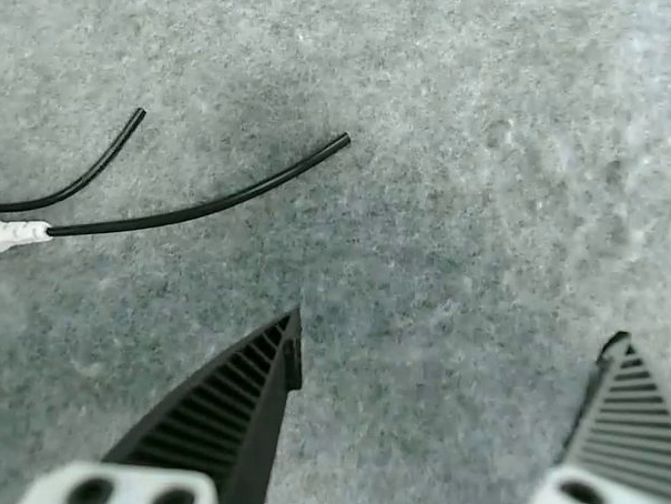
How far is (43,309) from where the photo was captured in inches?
7.83

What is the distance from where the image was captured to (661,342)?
184 millimetres

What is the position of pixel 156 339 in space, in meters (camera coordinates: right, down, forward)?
(-0.069, 0.034, 0.193)

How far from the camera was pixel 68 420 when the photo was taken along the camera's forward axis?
18.8cm

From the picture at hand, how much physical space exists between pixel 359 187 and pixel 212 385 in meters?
0.122

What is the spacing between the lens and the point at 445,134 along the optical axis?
0.209m

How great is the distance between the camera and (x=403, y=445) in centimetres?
18.0

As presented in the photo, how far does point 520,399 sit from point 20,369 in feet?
0.622

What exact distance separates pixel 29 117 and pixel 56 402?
0.125 meters

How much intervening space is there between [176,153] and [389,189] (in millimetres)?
92

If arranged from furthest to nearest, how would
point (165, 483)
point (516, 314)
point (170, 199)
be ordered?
1. point (170, 199)
2. point (516, 314)
3. point (165, 483)

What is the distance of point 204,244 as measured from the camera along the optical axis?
0.664ft

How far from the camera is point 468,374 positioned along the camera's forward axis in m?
0.184

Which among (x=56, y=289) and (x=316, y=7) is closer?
(x=56, y=289)

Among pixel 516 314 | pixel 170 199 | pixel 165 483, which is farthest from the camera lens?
pixel 170 199

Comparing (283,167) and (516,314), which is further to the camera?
(283,167)

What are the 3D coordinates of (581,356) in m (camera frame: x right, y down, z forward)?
(0.090, 0.038, 0.184)

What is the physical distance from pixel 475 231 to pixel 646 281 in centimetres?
6.4

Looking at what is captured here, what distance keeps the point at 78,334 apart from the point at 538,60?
21.9 centimetres

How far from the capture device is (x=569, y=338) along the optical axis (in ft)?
0.609

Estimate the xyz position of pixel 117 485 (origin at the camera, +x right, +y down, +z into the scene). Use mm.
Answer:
(-32, 34, 72)

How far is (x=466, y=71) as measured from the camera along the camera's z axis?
215 mm
